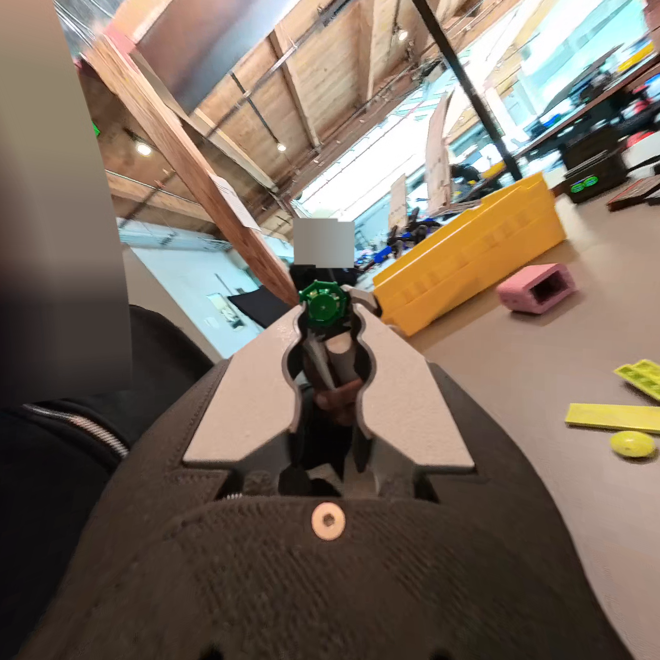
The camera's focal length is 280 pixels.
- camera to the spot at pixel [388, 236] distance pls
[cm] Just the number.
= 137.9
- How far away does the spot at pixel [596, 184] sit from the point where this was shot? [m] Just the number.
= 0.461
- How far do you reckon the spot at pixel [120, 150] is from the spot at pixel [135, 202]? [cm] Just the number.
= 79.5
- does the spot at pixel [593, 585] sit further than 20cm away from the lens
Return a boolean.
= False
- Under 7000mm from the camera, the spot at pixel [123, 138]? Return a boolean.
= True
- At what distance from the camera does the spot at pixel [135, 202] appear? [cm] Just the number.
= 369.1
